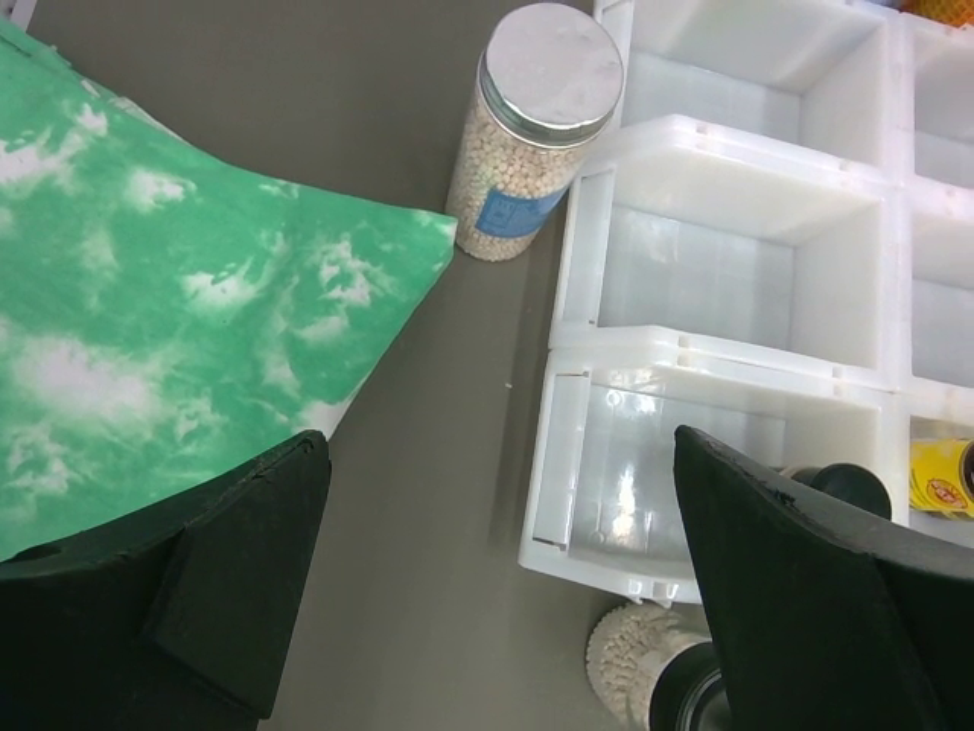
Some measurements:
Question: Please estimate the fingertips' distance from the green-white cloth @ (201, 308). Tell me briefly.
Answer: 0.23 m.

